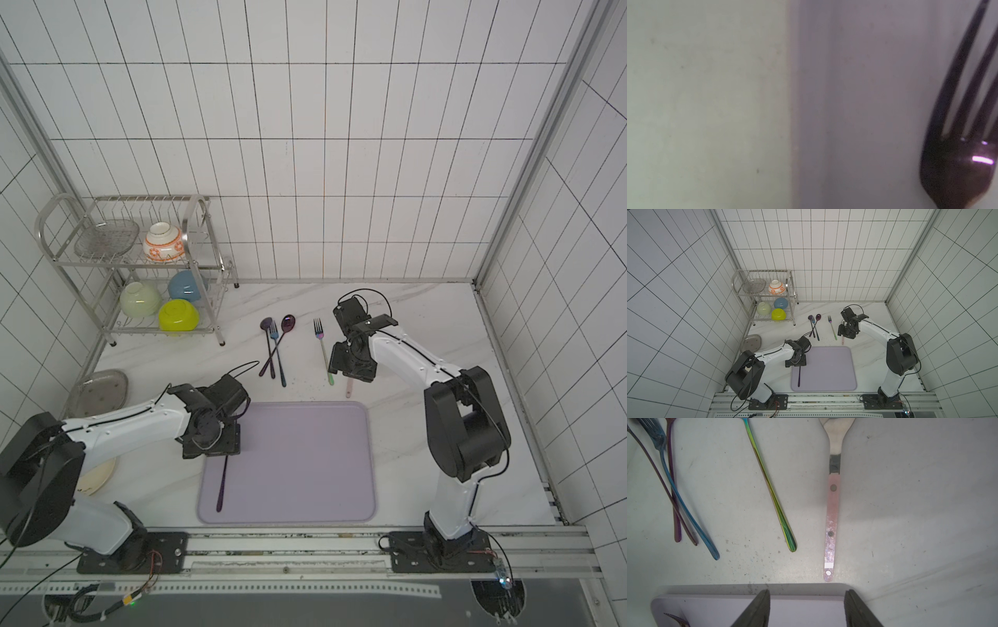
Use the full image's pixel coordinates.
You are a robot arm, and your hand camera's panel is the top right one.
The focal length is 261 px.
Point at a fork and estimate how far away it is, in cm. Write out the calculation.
Location: (959, 157)
Endpoints: (922, 146), (993, 176)
Size in pixels = √((993 - 922)² + (176 - 146)²) = 77 px
Real size ≈ 2.3 cm
Depth = focal length · real size / size in pixels = 261 · 2.3 / 77 = 7.8 cm
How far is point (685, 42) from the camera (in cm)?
7.6
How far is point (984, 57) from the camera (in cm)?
6.8
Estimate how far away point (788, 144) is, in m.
0.084
